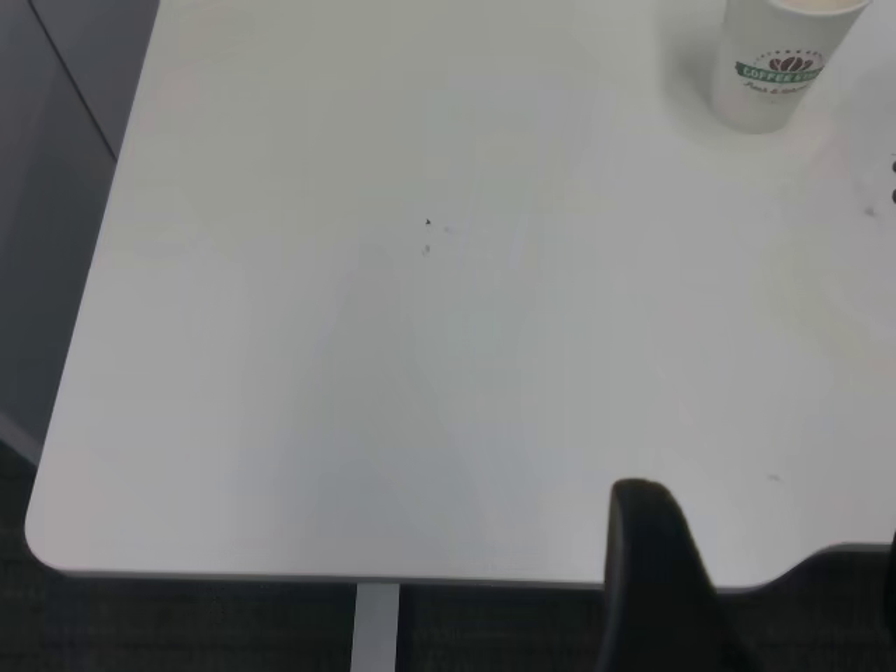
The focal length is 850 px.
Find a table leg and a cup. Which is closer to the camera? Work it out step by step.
Table leg: at (374, 637), depth ≈ 117.3 cm
Cup: at (776, 48), depth ≈ 52.4 cm
Depths: 52.4 < 117.3
Closer to the camera: cup
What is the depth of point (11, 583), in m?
1.258
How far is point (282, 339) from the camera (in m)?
0.534
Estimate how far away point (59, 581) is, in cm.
125.6
